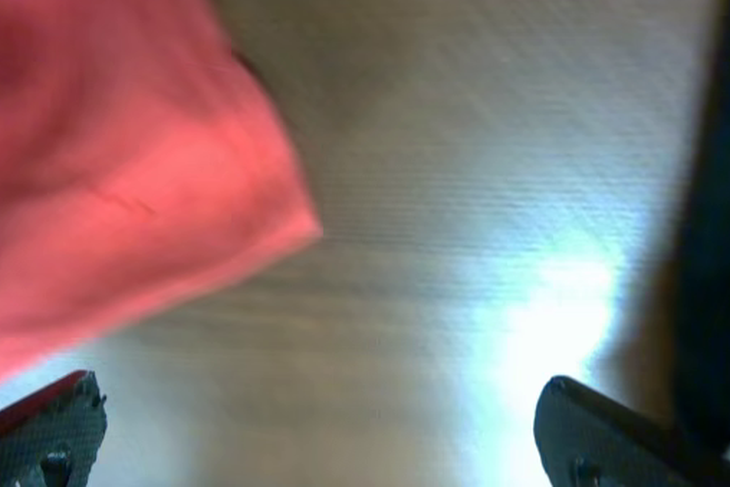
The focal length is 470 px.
To line the gripper up with the fabric located at <85, 190>, it needs to move 8.1 cm left.
In the gripper's forward direction, the gap from the tips to the fabric located at <85, 190> measures 7.9 cm.
